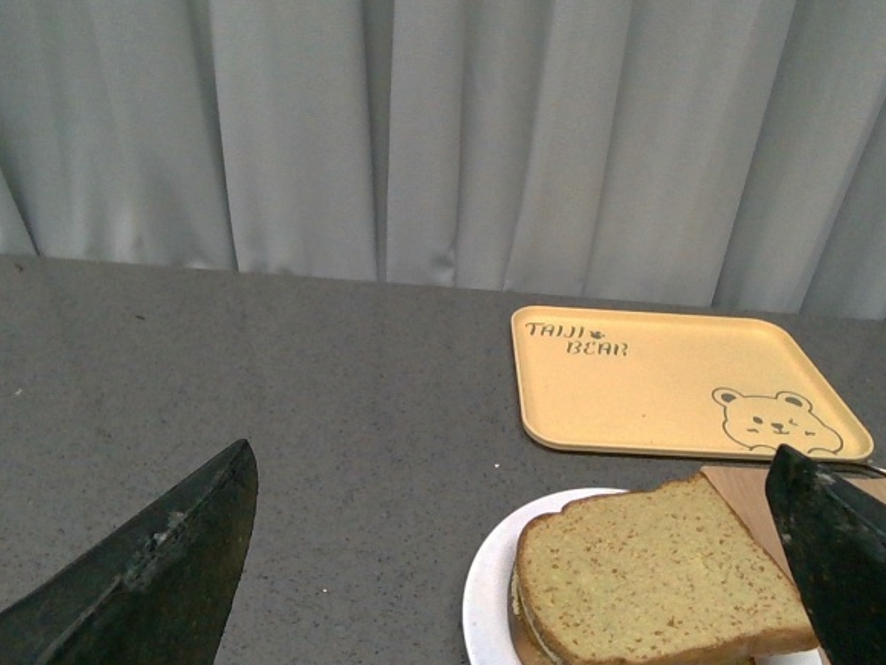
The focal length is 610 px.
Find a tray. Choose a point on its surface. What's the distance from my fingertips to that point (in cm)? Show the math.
Where the fingertips would meet: at (513, 462), depth: about 10.2 cm
Tray: at (613, 381), depth: about 60.4 cm
Forward = object depth - fingertip depth = 60.4 - 10.2 = 50.2 cm
Right of the fingertips: about 15.0 cm
Down from the fingertips: about 1.1 cm
Total distance = sqrt(forward^2 + right^2 + down^2) = sqrt(50.2^2 + 15.0^2 + 1.1^2) = 52.4 cm
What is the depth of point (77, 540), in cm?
41.0
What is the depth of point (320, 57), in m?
0.604
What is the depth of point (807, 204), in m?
0.673
